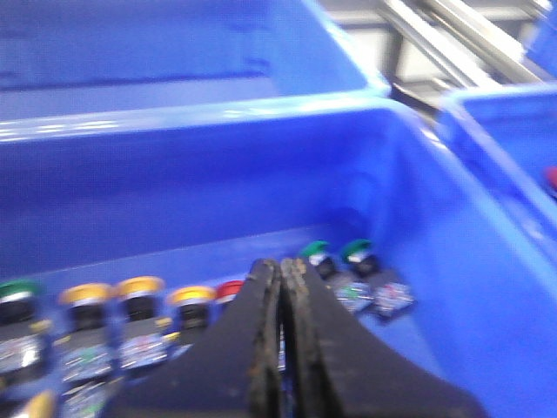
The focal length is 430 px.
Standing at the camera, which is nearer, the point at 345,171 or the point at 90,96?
the point at 345,171

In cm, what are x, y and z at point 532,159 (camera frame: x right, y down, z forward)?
(26.8, -3.4, 45.9)

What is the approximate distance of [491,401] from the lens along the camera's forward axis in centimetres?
33.2

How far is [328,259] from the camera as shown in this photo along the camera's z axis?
41.2 cm

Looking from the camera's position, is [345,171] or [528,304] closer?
[528,304]

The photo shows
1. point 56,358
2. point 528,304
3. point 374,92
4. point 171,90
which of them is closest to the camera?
point 528,304

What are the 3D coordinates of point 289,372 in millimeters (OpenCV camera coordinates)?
(2, 41, 97)

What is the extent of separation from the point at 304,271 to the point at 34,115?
547mm

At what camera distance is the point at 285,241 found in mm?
455

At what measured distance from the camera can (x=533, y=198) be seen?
1.066 ft

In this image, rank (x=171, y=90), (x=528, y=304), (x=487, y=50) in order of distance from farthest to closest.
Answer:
(x=487, y=50) > (x=171, y=90) > (x=528, y=304)

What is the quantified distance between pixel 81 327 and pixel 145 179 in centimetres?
12.6

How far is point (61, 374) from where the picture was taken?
0.34 meters

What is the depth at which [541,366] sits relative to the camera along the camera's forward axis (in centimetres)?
28.5

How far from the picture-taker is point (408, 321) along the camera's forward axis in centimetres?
41.3

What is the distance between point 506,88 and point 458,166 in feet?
0.48

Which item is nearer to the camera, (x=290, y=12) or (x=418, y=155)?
(x=418, y=155)

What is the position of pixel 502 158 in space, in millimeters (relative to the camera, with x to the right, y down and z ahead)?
(185, -27, 357)

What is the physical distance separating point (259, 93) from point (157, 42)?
154 mm

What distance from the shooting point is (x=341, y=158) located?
41.1 cm

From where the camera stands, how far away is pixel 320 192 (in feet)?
1.43

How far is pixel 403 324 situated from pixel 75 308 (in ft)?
0.95

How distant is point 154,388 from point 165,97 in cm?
57.8
